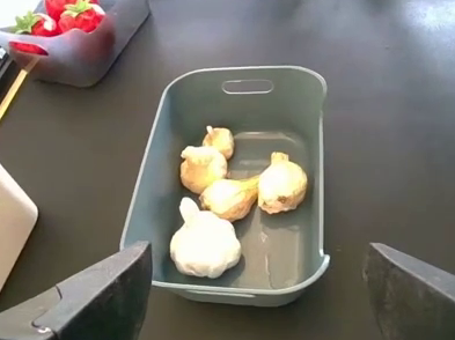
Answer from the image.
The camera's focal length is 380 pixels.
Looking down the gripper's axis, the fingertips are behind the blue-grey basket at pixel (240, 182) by 223 millimetres.
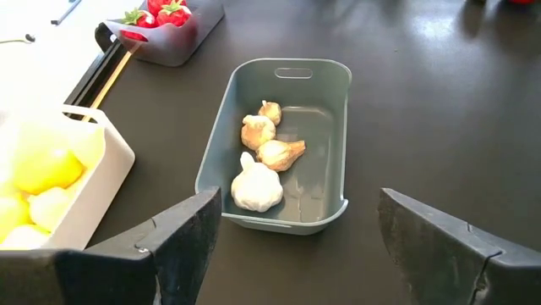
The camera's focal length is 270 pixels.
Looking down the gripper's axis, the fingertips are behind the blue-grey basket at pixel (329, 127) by 264 millimetres.
